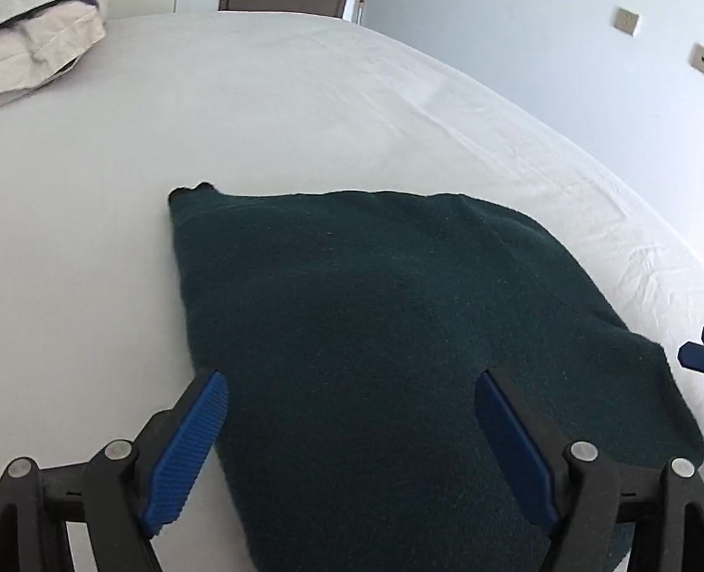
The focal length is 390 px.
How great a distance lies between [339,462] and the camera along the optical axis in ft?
0.438

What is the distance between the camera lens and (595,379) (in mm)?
185

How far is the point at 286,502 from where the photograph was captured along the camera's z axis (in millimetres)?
124

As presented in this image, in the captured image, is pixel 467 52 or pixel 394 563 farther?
pixel 467 52

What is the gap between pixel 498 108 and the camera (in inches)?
23.05

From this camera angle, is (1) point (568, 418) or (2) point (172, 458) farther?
(1) point (568, 418)

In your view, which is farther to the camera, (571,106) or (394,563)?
(571,106)

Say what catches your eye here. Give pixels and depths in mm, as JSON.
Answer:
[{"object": "folded dark green garment", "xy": [399, 367], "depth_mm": 161}, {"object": "bed", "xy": [35, 273], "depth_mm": 183}]

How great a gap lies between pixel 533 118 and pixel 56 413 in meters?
0.749

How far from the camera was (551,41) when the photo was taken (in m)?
1.109

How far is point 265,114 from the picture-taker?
0.392 metres

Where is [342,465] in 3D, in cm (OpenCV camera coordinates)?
(-0.3, 6.7, 13.2)

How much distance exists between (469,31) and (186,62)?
151.0 centimetres

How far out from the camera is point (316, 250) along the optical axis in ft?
0.698

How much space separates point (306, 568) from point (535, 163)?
0.500 metres

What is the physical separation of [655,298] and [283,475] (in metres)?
0.373

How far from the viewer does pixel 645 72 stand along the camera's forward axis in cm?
83.3

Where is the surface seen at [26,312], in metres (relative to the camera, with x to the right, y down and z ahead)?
(-0.189, 0.018, 0.163)
